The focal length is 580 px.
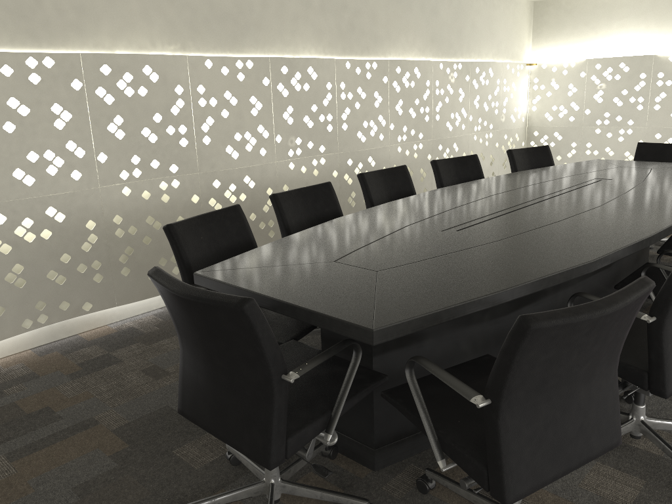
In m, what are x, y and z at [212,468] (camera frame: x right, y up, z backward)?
(-0.41, -0.71, -1.92)

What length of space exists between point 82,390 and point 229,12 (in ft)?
7.47

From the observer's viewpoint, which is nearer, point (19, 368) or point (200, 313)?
point (200, 313)

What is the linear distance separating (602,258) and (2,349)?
2.68m

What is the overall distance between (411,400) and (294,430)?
0.32 meters

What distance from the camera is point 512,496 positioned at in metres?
1.25

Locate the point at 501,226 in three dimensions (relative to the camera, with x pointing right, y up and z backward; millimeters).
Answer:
(643, 101, -2267)

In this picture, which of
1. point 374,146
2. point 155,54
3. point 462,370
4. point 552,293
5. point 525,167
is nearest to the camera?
point 462,370

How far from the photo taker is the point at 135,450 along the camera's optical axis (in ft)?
6.68

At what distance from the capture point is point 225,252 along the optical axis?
226cm

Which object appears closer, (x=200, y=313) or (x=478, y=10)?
(x=200, y=313)

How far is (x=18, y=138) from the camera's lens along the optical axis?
2.67 metres

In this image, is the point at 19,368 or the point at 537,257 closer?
the point at 537,257

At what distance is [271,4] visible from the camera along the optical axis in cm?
365

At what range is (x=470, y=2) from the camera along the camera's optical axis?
525 cm

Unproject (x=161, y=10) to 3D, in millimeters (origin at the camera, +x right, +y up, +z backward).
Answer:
(-939, 1300, -3137)

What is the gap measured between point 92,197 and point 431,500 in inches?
86.7

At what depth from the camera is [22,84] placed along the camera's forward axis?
2657 millimetres

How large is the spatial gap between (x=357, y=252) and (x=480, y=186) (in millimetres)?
1471

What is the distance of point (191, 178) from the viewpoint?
11.1 feet

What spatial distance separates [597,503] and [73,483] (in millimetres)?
1616

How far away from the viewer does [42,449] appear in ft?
6.75

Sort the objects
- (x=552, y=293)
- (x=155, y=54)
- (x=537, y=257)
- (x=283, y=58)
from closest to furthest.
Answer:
(x=537, y=257) → (x=552, y=293) → (x=155, y=54) → (x=283, y=58)
